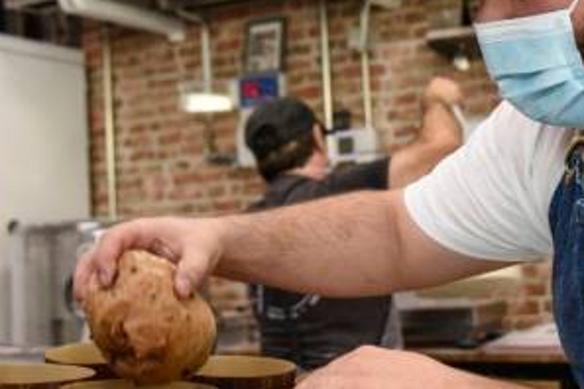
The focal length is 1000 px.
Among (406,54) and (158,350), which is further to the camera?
(406,54)

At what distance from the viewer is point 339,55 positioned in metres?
4.84

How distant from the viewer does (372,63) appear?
4.75 meters

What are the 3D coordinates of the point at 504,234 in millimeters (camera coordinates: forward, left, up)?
(1404, -300, -57)

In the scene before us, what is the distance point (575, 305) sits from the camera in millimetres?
1151

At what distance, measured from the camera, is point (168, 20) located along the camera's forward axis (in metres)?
5.15

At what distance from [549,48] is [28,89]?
14.5ft

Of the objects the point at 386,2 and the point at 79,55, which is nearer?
the point at 386,2

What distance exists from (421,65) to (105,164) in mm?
1929

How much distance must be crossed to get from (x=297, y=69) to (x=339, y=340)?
2.22 meters

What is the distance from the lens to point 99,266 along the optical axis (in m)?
1.23

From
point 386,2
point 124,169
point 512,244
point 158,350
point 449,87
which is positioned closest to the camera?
point 158,350

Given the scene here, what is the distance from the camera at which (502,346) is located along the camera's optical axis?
138 inches

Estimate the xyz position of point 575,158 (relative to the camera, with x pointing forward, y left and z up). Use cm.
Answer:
(123, -35, 4)

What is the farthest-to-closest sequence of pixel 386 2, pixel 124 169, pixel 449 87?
pixel 124 169, pixel 386 2, pixel 449 87

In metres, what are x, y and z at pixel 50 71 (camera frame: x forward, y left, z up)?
(5.33, 1.28, 0.65)

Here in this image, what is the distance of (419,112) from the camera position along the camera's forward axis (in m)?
4.61

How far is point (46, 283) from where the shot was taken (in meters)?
4.86

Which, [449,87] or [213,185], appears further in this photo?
[213,185]

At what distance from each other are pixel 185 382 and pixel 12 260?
4.02 metres

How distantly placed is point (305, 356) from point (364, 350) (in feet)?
6.76

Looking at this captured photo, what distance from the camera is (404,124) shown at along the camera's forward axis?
4674 millimetres

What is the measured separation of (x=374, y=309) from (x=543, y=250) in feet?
5.30
